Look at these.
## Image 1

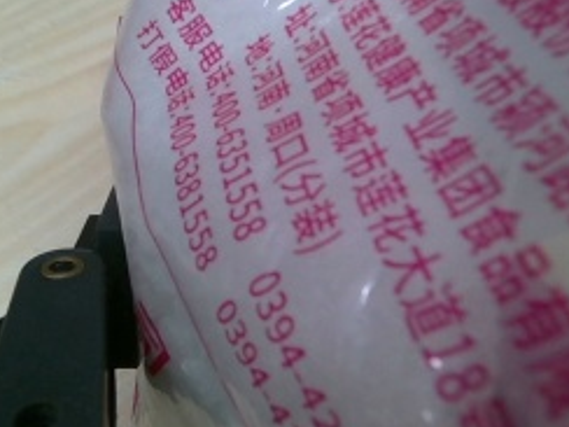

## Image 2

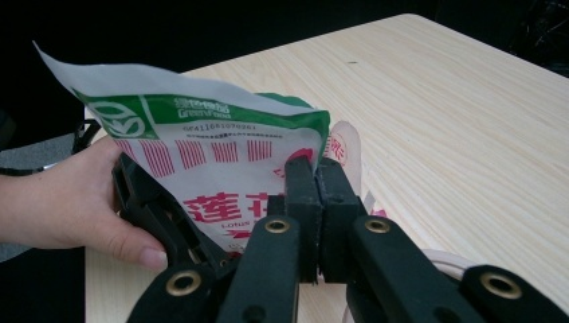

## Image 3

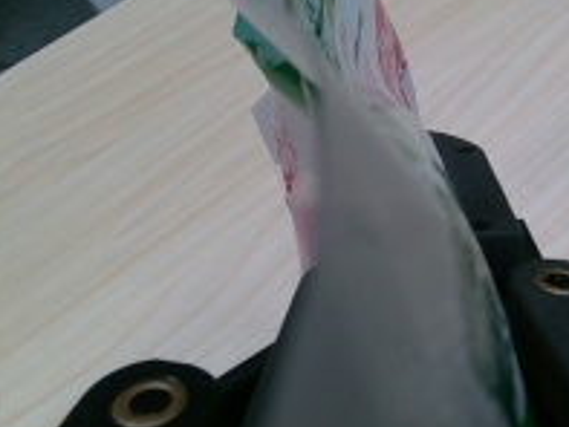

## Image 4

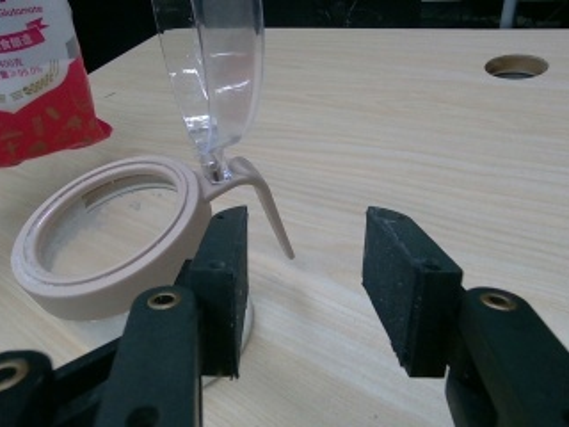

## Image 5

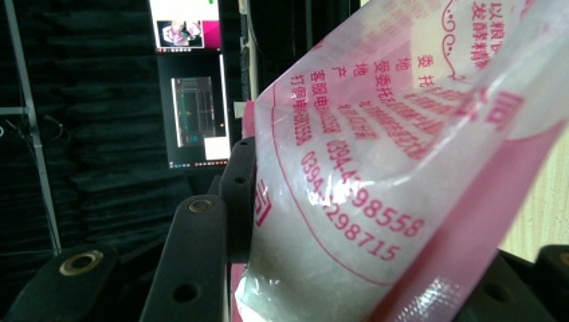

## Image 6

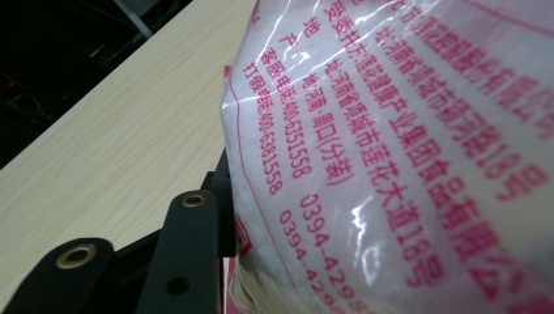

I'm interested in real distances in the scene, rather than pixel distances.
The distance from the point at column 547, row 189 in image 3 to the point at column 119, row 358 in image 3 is 22.5 cm.
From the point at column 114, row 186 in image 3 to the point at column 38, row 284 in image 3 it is 6.5 cm.
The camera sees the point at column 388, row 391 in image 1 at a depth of 5.9 cm.
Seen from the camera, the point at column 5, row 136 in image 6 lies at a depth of 110.5 cm.
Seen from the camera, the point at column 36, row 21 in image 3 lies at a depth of 153.0 cm.
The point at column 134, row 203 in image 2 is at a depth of 17.6 cm.
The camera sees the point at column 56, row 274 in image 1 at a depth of 8.0 cm.
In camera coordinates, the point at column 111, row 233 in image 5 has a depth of 270.4 cm.
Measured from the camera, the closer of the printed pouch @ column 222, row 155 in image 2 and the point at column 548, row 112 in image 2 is the printed pouch @ column 222, row 155 in image 2.
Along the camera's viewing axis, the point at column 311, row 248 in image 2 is 8.0 cm out.
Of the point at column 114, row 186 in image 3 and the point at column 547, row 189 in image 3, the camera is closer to the point at column 547, row 189 in image 3.
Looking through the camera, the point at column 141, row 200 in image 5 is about 268.4 cm away.
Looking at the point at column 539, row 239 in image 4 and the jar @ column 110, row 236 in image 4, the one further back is the point at column 539, row 239 in image 4.
